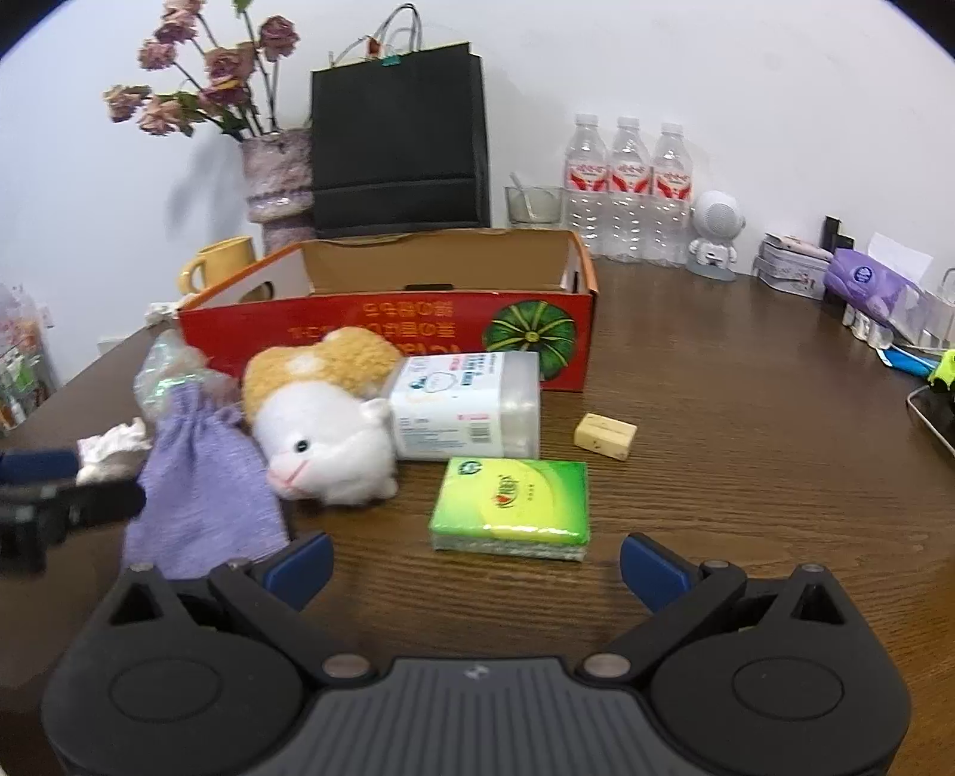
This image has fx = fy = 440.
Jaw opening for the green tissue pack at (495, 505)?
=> 2.5 inches.
